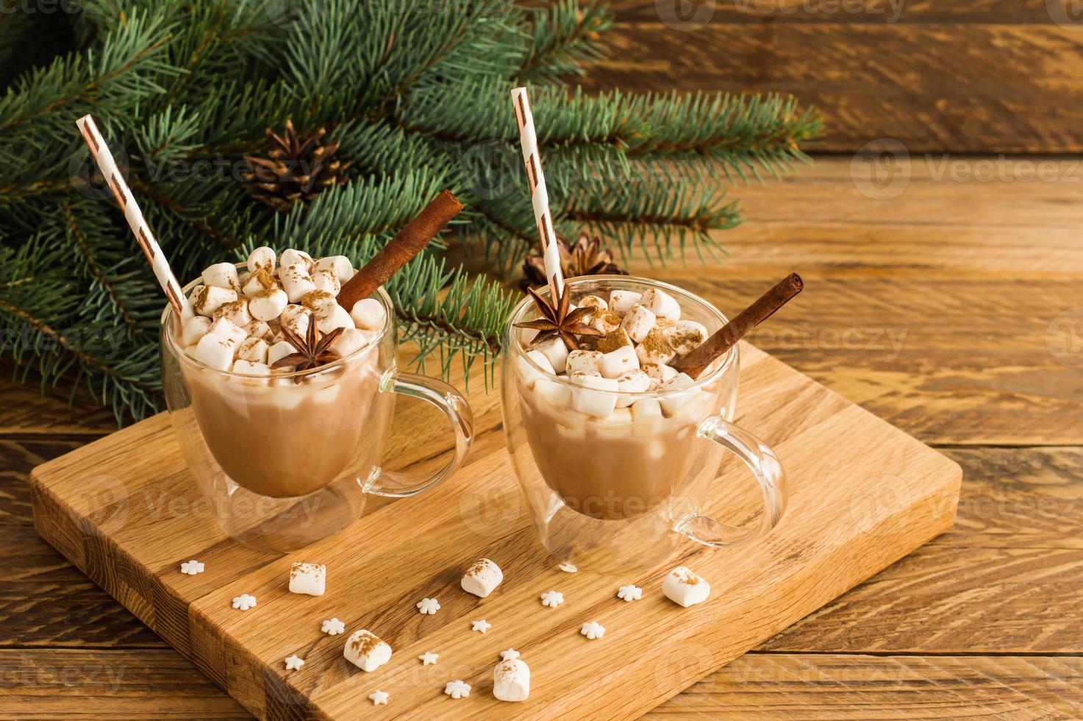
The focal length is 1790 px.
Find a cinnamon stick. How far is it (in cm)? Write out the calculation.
Pixel: (739, 327)
Edge pixels: (681, 372), (801, 278)
Apparent span = √((801 − 681)² + (372 − 278)²) = 152 px
Real span ≈ 5.7 cm
Distance = focal length × real span ÷ apparent span = 1790 × 5.7 ÷ 152 = 67.1 cm
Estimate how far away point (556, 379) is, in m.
0.667
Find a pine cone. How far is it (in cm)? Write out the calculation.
Pixel: (572, 261)
Edge pixels: (523, 271), (612, 254)
Apparent span = √((612 − 523)² + (271 − 254)²) = 91 px
Real span ≈ 4.3 cm
Distance = focal length × real span ÷ apparent span = 1790 × 4.3 ÷ 91 = 84.6 cm
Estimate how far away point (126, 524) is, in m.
0.722
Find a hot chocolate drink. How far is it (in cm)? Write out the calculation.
Pixel: (284, 371)
Edge pixels: (258, 249), (310, 492)
Apparent span = √((310 − 258)² + (492 − 249)²) = 249 px
Real span ≈ 9.5 cm
Distance = focal length × real span ÷ apparent span = 1790 × 9.5 ÷ 249 = 68.3 cm
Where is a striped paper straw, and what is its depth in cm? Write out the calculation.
Pixel: (537, 192)
Edge pixels: (517, 88), (554, 302)
Apparent span = √((554 − 517)² + (302 − 88)²) = 217 px
Real span ≈ 8.5 cm
Distance = focal length × real span ÷ apparent span = 1790 × 8.5 ÷ 217 = 70.1 cm
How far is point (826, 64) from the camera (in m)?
1.085
